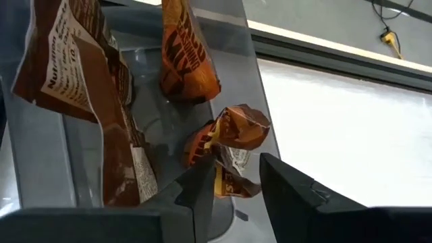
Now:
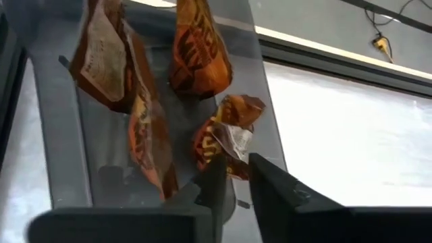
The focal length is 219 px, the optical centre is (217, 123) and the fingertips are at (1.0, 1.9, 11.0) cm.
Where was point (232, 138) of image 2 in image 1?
[231, 153]
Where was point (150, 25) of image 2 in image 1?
[147, 25]
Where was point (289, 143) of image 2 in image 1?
[291, 150]
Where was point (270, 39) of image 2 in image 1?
[268, 35]
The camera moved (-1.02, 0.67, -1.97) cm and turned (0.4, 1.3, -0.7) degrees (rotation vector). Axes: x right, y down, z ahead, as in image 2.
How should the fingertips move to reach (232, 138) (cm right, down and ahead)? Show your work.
In image 1: (231, 153)
Lens distortion: small
Corrected for the turn = (231, 153) rotated by (-0.4, -1.3, 0.7) degrees = (226, 155)
Parallax in y = 155 - 138 = 17 px
Pixels from centre = 155 - 123 = 32 px
Depth = (focal length × move down - pixels from centre × move ahead) / parallax = (219 × 0.67 - 32 × (-1.97)) / 17 = (146.73 - (-63.04)) / 17 = 209.77 / 17 = 12.3 cm
Right of the camera = (x - centre x) × depth / focal length = (232 - 217) × 12.3 / 219 = 0.8 cm
Down from the camera = (y - centre y) × depth / focal length = (138 - 123) × 12.3 / 219 = 0.8 cm
From the fingertips = (right, down, depth) - fingertips = (0.8, 0.8, 12.3) - (1.0, 1.9, 11.0) = (-0.2, -1.1, 1.3) cm
Would the fingertips close on that exact spot? no
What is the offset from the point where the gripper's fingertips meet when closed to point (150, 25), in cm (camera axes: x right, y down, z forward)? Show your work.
In image 1: (147, 25)
Lens distortion: small
Corrected for the turn = (147, 25) rotated by (-0.4, -1.3, 0.7) degrees = (143, 25)
Parallax in x = 143 - 150 = -7 px, too small to triangulate
Depth by eye ≈ 20.8 cm
Right of the camera ≈ -6.5 cm
Down from the camera ≈ -9.4 cm
From the fingertips = (right, down, depth) - fingertips = (-6.5, -9.4, 20.8) - (1.0, 1.9, 11.0) = (-7.5, -11.3, 9.8) cm
Would the fingertips close on that exact spot? no
